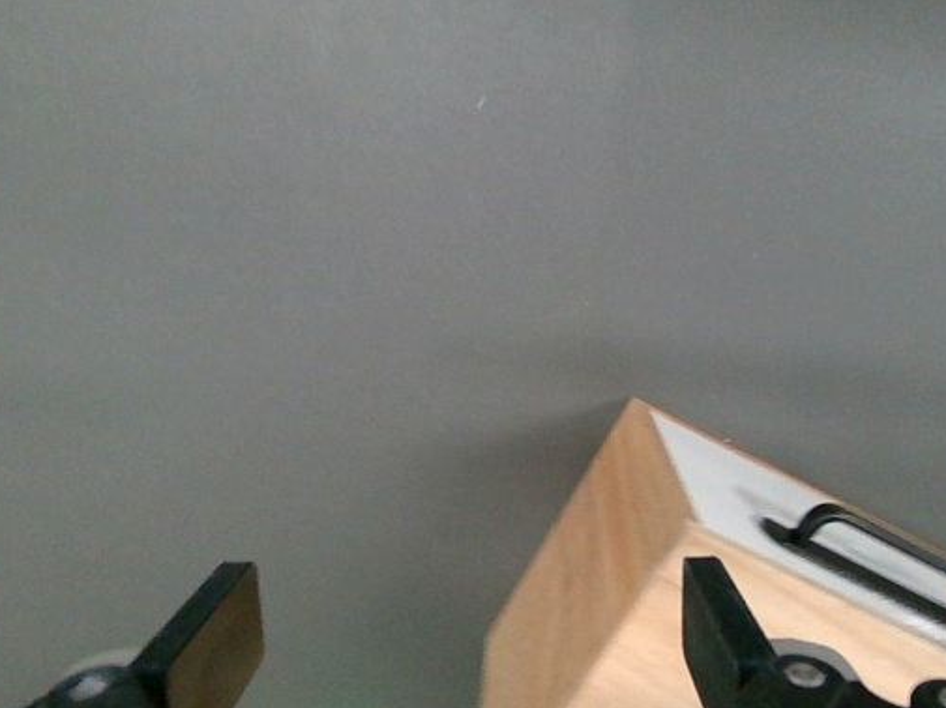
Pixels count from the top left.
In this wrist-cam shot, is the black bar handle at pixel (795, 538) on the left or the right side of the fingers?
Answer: Confirmed: right.
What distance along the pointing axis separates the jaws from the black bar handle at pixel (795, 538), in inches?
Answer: I'd say 10.4 inches.
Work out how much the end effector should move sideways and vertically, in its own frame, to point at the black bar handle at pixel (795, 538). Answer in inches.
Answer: It's 6.9 inches to the right and 3.3 inches down in the gripper's frame.
